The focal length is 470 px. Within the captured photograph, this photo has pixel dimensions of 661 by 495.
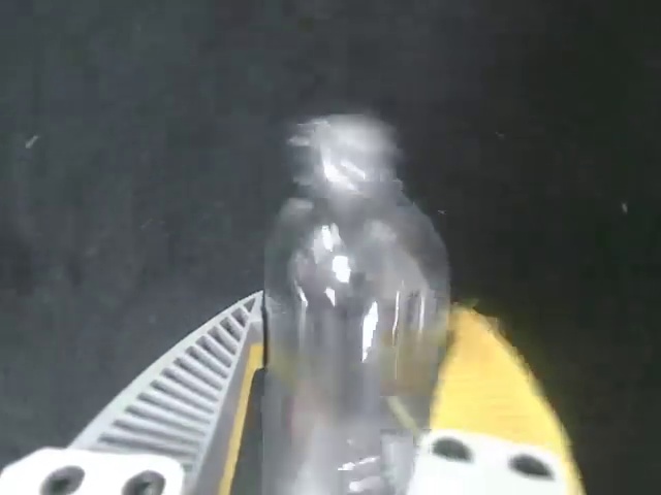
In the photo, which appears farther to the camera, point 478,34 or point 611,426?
point 611,426

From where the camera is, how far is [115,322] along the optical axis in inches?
5.47

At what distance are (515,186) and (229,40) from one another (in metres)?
0.083

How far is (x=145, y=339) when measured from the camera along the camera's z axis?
14.0 cm

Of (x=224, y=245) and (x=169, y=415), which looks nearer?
(x=169, y=415)

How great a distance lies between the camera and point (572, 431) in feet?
0.478

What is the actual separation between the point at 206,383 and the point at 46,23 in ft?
0.319

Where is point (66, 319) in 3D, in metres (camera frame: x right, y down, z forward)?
(-0.074, 0.023, 0.139)

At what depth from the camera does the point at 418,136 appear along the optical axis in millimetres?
123

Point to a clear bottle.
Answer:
(351, 237)

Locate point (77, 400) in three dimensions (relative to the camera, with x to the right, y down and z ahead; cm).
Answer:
(-7.5, 5.0, 14.7)

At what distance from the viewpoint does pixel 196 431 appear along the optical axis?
0.084m

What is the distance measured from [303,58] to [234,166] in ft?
0.108

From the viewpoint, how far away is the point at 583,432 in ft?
0.478

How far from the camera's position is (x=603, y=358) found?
139 millimetres

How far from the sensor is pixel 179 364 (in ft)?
0.326

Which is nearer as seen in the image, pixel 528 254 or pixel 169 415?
pixel 169 415

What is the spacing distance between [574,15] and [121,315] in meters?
0.144
